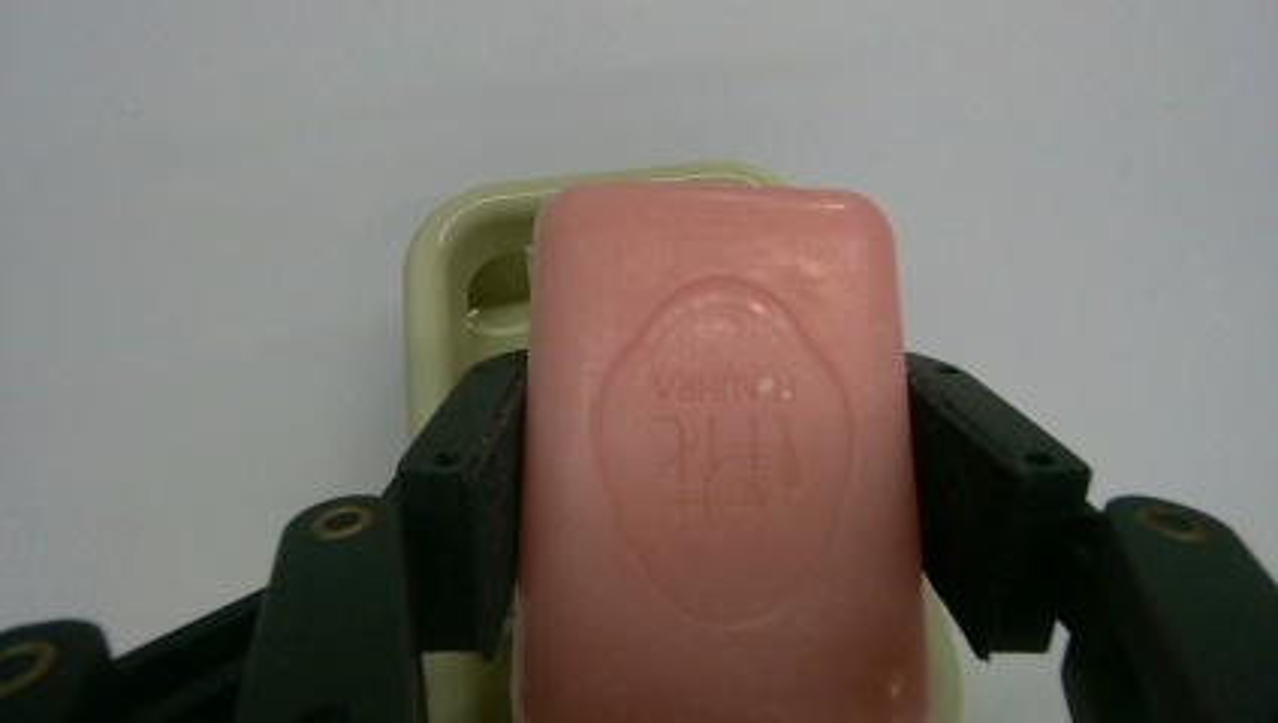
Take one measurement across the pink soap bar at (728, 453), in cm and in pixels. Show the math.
Physical size ≈ 4.6 cm
Opposite edges: (525, 453), (908, 453)
Size in pixels = 908 − 525 = 383 px
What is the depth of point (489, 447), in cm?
7.1
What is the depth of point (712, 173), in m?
0.14
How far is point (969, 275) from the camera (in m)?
0.17
